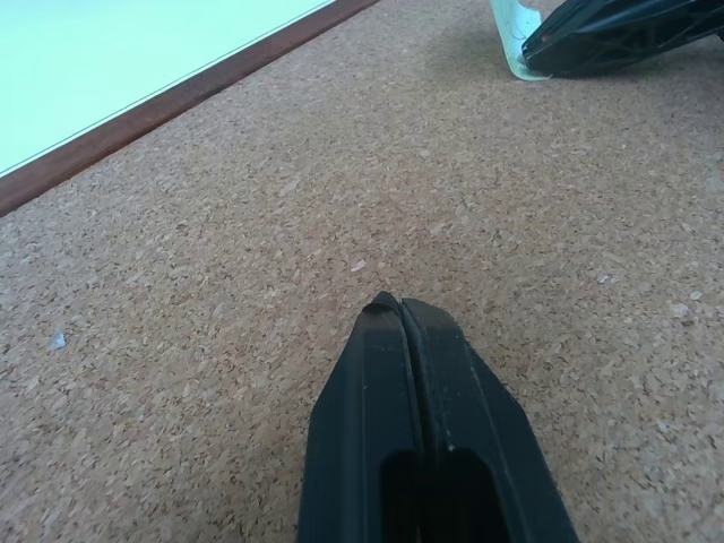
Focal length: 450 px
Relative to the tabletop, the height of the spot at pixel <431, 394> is 1.0 in.
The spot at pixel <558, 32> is 0.7 in above the tabletop.
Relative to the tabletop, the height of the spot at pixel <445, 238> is 0.0 in.
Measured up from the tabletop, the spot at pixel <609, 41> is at 0.6 in.
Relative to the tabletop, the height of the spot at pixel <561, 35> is 0.7 in.
